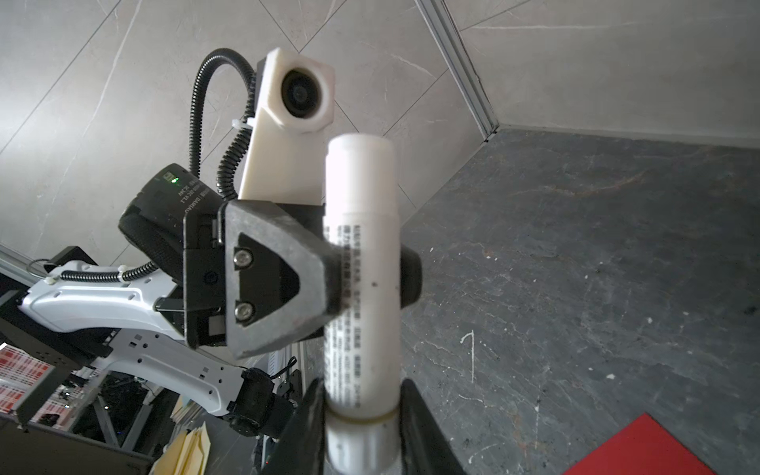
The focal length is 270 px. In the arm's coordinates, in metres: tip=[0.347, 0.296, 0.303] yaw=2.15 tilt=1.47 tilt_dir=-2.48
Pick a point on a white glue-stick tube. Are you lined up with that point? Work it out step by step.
White glue-stick tube: pixel (362, 335)
Going straight down, the gripper lands at: (360, 389)
Error right in the image ~ 0.019 m
Error up in the image ~ -0.002 m
Image right, in the arm's axes = (cos(yaw), sin(yaw)) = (cos(2.15), sin(2.15)) = (-0.547, 0.837)
Image up, in the arm's axes = (-sin(yaw), cos(yaw)) = (-0.837, -0.547)
Move = error right * image right + error up * image up = 0.019 * (-0.547, 0.837) + (-0.002) * (-0.837, -0.547) = (-0.009, 0.017) m
Goal = tip + move = (0.347, 0.296) + (-0.009, 0.017) = (0.338, 0.313) m
Distance to move = sqrt((-0.009)**2 + 0.017**2) = 0.019 m
Lined up (within 0.02 m)? 0.019 < 0.02, so yes
